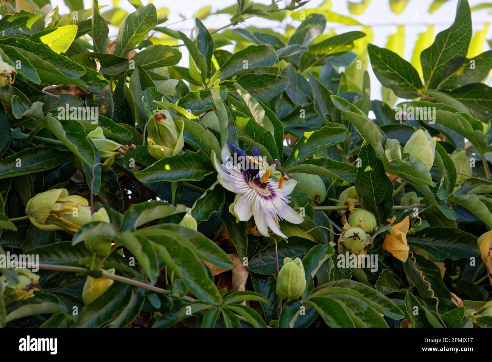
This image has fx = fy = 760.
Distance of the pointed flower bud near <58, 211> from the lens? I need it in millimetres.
557 millimetres
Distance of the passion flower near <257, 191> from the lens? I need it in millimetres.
631 millimetres
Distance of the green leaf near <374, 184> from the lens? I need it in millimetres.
652 millimetres
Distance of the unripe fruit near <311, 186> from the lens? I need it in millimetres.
686 millimetres
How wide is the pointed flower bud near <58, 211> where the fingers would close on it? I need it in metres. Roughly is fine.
0.03 metres
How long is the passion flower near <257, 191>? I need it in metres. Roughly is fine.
0.09 metres
